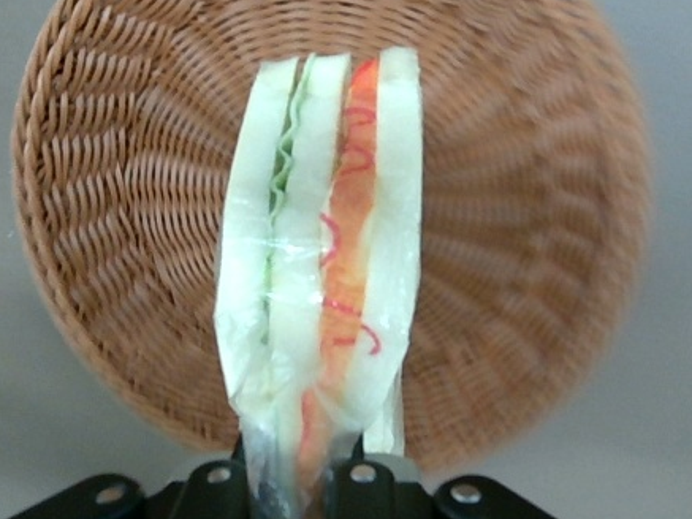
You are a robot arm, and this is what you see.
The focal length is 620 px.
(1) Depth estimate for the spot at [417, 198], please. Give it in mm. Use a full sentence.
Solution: The z-distance from the camera to the spot at [417, 198] is 144 millimeters.
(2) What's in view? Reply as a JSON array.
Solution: ["wrapped sandwich", "wicker basket", "black gripper", "grey surface"]
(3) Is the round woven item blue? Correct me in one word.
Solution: Brown
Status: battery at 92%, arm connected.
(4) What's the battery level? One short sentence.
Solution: The battery is at 92%.
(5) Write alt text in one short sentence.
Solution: A black gripper holds a plastic-wrapped sandwich over a round wicker basket.
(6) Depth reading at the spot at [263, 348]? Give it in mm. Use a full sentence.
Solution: Measured from the camera, the spot at [263, 348] is 133 millimeters away.
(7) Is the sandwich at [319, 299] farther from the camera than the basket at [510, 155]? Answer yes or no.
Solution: No
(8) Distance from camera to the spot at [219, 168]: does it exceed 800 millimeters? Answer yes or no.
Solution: No
